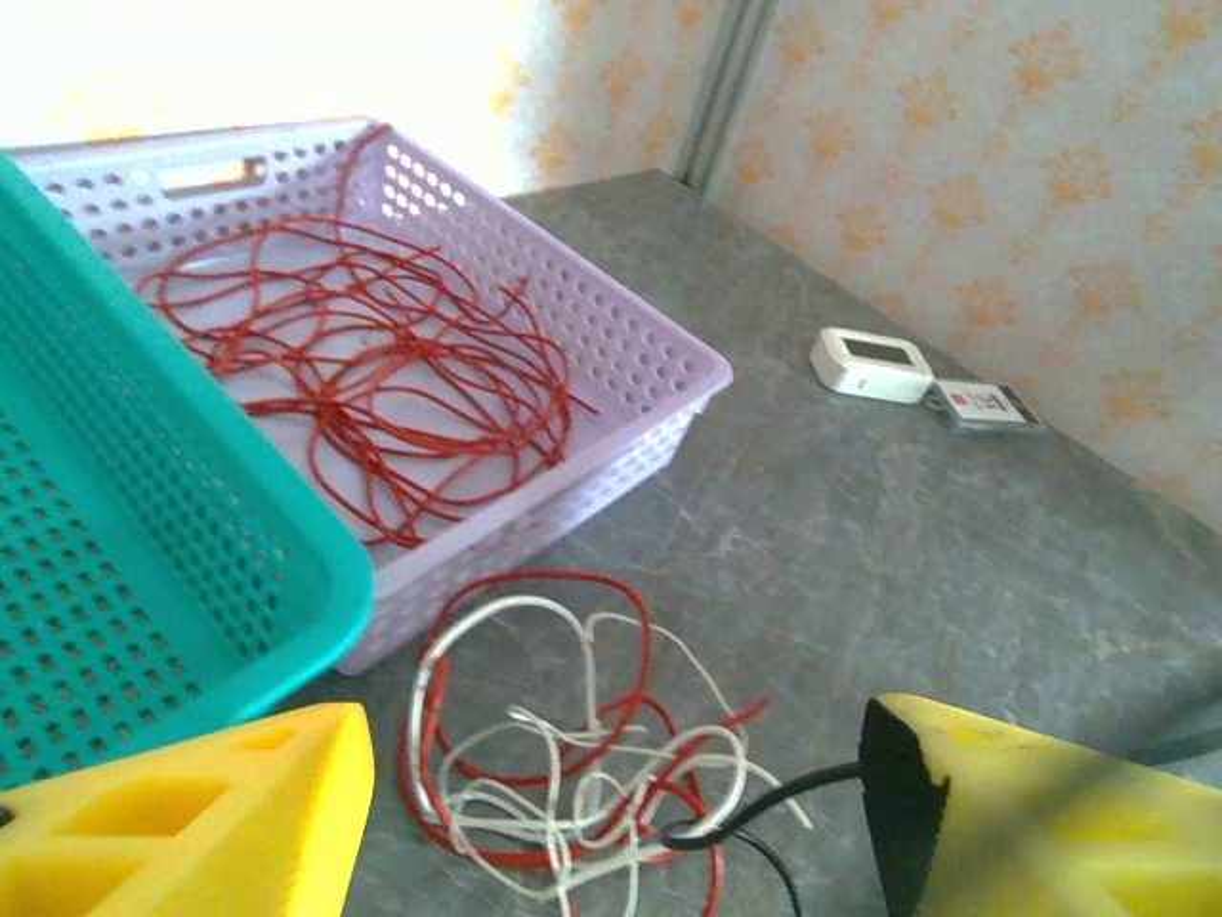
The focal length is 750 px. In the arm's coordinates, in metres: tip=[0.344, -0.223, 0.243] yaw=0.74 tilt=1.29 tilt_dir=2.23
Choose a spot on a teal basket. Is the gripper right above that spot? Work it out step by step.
Teal basket: at (184, 583)
Spot straight below the gripper: below the picture
Error right in the picture ≈ -0.136 m
Error up in the picture ≈ 0.157 m
Picture right, in the arm's axes = (cos(yaw), sin(yaw)) = (cos(0.74), sin(0.74)) = (0.738, 0.674)
Picture up, in the arm's axes = (-sin(yaw), cos(yaw)) = (-0.674, 0.738)
Move = error right × picture right + error up × picture up = -0.136 × (0.738, 0.674) + 0.157 × (-0.674, 0.738) = (-0.206, 0.024) m
New position = tip + move = (0.344, -0.223) + (-0.206, 0.024) = (0.138, -0.199) m
Length of the move = √((-0.206)² + 0.024²) = 0.207 m
Lined up (within 0.02 m)? 0.207 ≥ 0.02, so no
